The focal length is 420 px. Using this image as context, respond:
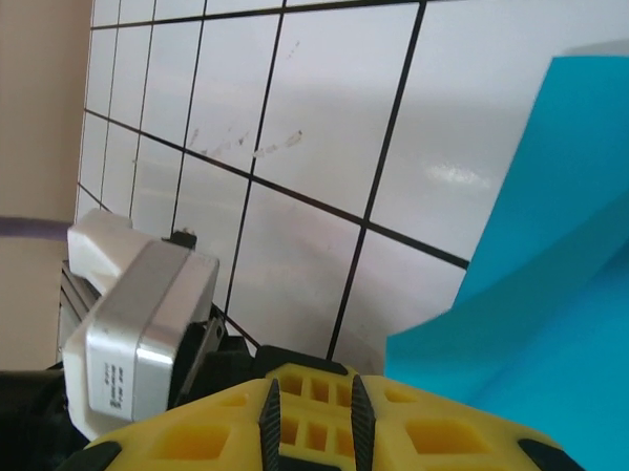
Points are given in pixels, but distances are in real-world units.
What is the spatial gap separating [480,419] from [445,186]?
116 mm

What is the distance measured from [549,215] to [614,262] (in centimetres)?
2.4

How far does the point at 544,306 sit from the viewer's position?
0.140 m

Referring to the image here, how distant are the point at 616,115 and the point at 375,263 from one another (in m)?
0.105

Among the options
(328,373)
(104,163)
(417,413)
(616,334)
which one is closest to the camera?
(417,413)

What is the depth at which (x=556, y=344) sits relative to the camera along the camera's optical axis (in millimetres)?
138

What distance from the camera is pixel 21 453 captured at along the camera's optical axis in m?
0.160

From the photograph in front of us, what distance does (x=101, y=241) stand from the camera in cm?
13.3

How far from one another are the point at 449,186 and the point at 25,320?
69.2 centimetres

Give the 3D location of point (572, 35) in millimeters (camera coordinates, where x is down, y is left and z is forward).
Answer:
(-65, -84, 137)

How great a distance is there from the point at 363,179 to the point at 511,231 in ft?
0.243

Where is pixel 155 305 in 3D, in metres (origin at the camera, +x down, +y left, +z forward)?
(0.019, 0.042, 0.108)

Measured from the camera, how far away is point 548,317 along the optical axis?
14.0 centimetres

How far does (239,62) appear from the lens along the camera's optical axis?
0.278m

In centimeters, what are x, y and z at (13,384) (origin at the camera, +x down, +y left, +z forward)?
(6.8, 13.7, 18.2)

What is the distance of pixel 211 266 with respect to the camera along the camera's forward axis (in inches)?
4.98

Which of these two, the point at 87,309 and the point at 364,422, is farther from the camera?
the point at 87,309

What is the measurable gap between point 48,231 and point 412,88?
0.509ft

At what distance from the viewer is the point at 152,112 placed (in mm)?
385

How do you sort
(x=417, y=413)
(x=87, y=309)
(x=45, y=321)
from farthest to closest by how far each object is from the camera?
1. (x=45, y=321)
2. (x=87, y=309)
3. (x=417, y=413)

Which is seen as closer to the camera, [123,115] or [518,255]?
[518,255]

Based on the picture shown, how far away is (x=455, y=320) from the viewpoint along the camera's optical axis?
164mm

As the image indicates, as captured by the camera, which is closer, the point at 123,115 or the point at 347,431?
the point at 347,431
